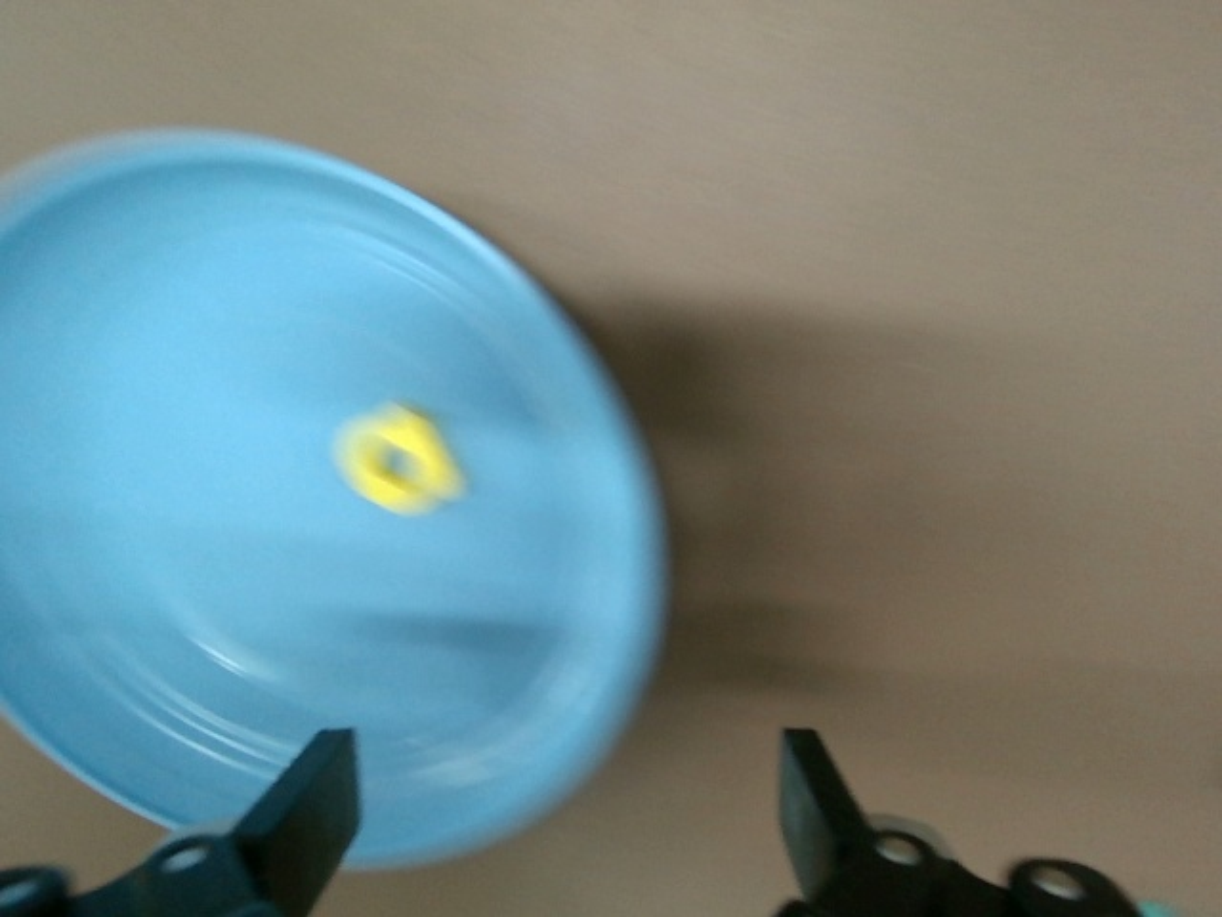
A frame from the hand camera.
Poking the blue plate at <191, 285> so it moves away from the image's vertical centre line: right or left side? Right.
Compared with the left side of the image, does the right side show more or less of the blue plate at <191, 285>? Less.
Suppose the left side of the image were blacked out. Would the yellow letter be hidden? Yes.
